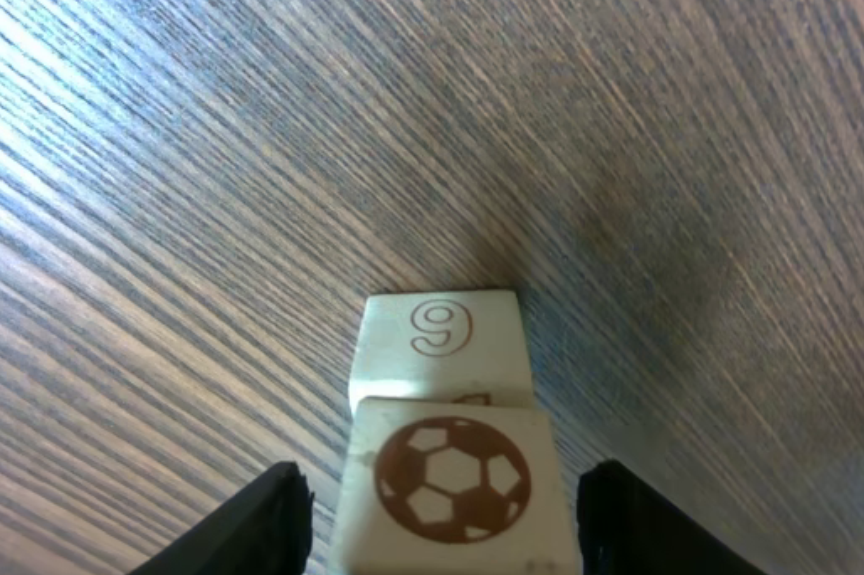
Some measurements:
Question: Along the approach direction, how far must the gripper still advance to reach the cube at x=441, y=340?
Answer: Approx. 1.4 cm.

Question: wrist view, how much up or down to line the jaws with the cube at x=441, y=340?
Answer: Jog 2.3 cm up.

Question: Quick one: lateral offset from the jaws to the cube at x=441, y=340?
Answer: About 0.1 cm to the left, I think.

